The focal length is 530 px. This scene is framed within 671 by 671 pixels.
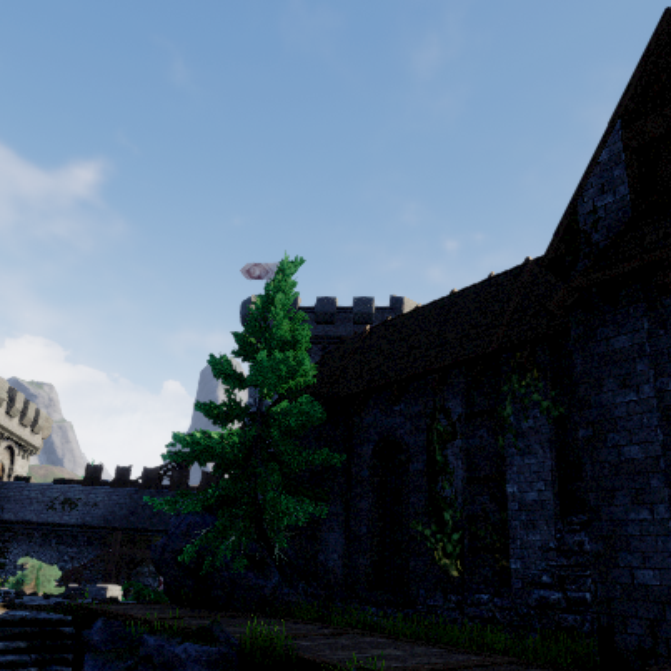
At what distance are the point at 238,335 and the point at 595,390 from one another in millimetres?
9794

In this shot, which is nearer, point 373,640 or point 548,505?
point 373,640

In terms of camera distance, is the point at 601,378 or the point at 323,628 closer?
the point at 601,378

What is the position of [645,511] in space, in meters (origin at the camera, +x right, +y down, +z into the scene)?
(3.70, 2.15, 6.32)

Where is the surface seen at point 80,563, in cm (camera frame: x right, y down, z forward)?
(-1521, 1361, 2942)

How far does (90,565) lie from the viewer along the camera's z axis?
30.5m

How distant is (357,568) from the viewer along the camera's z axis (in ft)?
43.7

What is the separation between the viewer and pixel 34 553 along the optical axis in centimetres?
3233

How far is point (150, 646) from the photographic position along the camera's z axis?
5.98 m

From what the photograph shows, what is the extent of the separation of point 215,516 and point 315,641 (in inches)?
252

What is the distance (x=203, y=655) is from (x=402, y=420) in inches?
357

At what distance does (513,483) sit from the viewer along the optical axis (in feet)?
35.2

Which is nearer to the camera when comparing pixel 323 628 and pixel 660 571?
pixel 660 571

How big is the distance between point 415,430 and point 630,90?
8.02 meters

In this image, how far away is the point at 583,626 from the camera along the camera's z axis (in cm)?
873

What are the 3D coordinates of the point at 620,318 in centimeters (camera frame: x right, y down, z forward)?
(379, -16, 742)

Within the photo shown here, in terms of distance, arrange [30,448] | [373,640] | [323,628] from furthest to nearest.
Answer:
[30,448] > [323,628] > [373,640]

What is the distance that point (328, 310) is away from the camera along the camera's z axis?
35.8m

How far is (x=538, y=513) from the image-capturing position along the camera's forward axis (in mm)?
10137

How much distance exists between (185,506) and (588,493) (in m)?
8.20

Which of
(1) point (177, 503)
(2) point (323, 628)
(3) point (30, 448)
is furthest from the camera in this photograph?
(3) point (30, 448)

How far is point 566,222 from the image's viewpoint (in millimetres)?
8575

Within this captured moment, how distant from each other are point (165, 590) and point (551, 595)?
9862 millimetres
